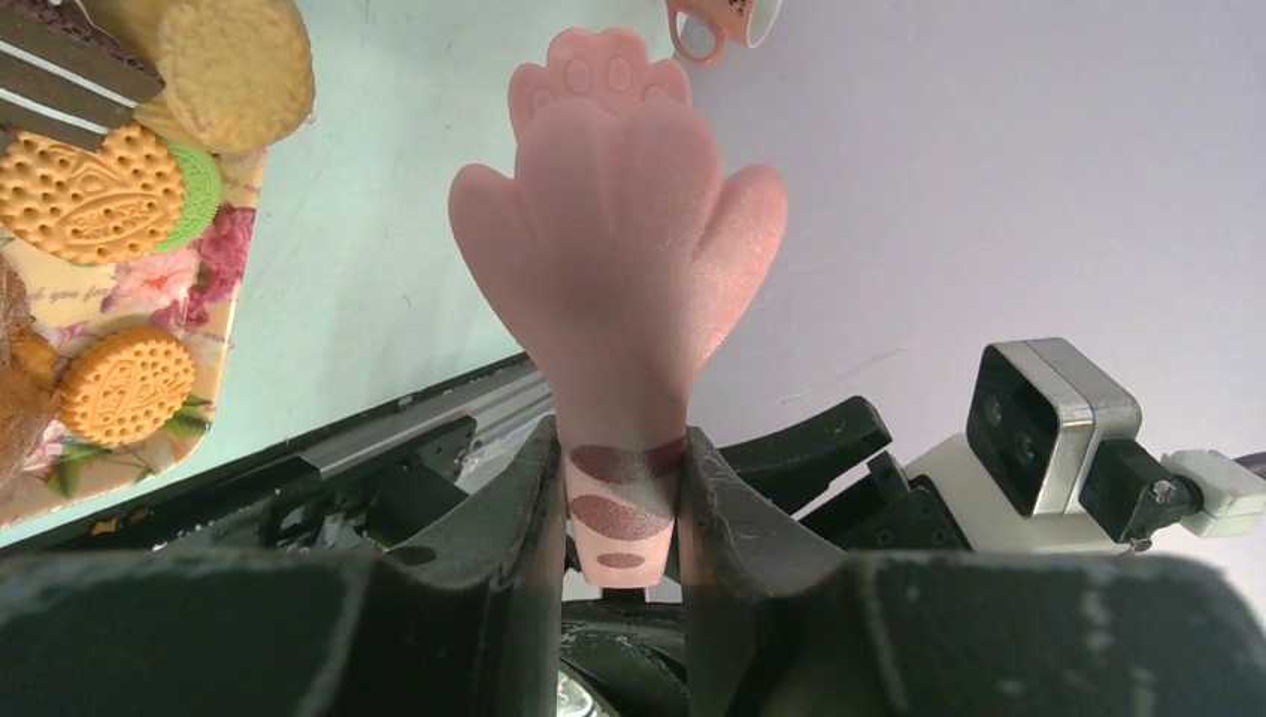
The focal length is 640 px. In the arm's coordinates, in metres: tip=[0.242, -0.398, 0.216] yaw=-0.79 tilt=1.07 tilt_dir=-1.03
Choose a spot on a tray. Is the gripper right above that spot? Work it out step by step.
Tray: pixel (169, 290)
Going straight down, the gripper lands at: (93, 149)
Gap right in the image ≈ -0.013 m (measured parallel to the ground, though from here the point appears right of the landing spot)
Gap up in the image ≈ -0.071 m
Image right, in the arm's axes = (cos(yaw), sin(yaw)) = (cos(-0.79), sin(-0.79)) = (0.704, -0.710)
Image up, in the arm's axes = (-sin(yaw), cos(yaw)) = (0.710, 0.704)
Move = gap right * image right + gap up * image up = -0.013 * (0.704, -0.710) + (-0.071) * (0.710, 0.704) = (-0.060, -0.041) m
Target = tip + move = (0.242, -0.398) + (-0.060, -0.041) = (0.182, -0.439) m
Length of the move = sqrt((-0.060)^2 + (-0.041)^2) = 0.073 m
Lined up (within 0.02 m)? 0.073 >= 0.02, so no
